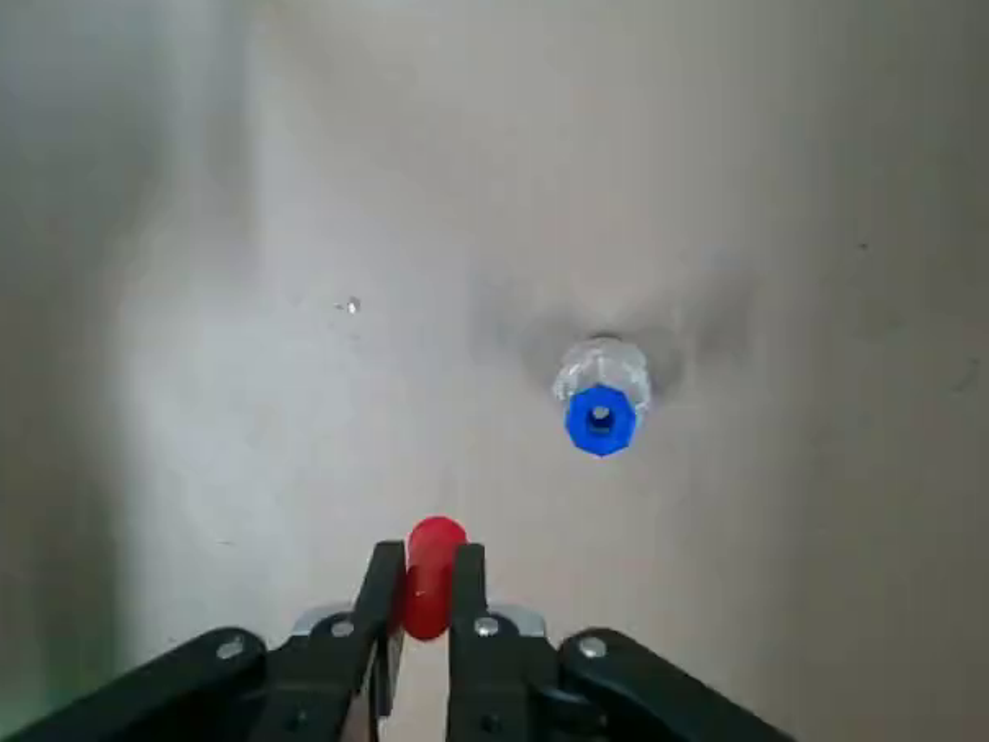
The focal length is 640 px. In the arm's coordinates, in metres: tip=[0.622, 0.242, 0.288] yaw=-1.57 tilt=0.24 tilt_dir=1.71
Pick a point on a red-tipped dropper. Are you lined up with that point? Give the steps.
Red-tipped dropper: pixel (433, 585)
Going straight down, the gripper lands at: (432, 573)
Error right in the image ~ 0.004 m
Error up in the image ~ 0.004 m
Image right, in the arm's axes = (cos(yaw), sin(yaw)) = (cos(-1.57), sin(-1.57)) = (0.001, -1.000)
Image up, in the arm's axes = (-sin(yaw), cos(yaw)) = (1.000, 0.001)
Move = error right * image right + error up * image up = 0.004 * (0.001, -1.000) + 0.004 * (1.000, 0.001) = (0.004, -0.004) m
Goal = tip + move = (0.622, 0.242) + (0.004, -0.004) = (0.626, 0.238) m
Length of the move = sqrt(0.004**2 + (-0.004)**2) = 0.006 m
Lined up (within 0.02 m)? 0.006 < 0.02, so yes
